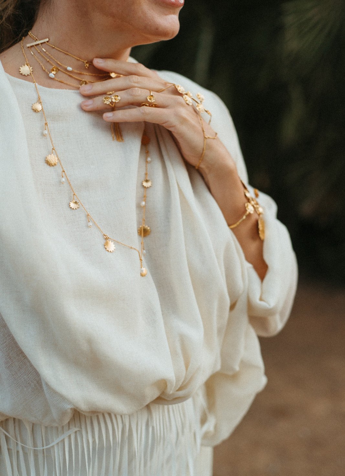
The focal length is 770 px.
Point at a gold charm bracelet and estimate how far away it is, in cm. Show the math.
Pixel: (251, 210)
Endpoints: (241, 180), (262, 241)
Size in pixels = √((262 − 241)² + (241 − 180)²) = 65 px
True size ≈ 8.1 cm
Distance from the camera = focal length × true size / size in pixels = 770 × 8.1 / 65 = 96.0 cm
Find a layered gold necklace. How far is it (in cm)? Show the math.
Pixel: (55, 161)
Endpoints: (21, 41), (146, 272)
Size in pixels = √((146 − 21)² + (272 − 41)²) = 263 px
True size ≈ 28.6 cm
Distance from the camera = focal length × true size / size in pixels = 770 × 28.6 / 263 = 83.7 cm
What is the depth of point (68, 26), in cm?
85.4
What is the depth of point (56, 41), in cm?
86.0
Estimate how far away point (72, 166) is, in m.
0.840
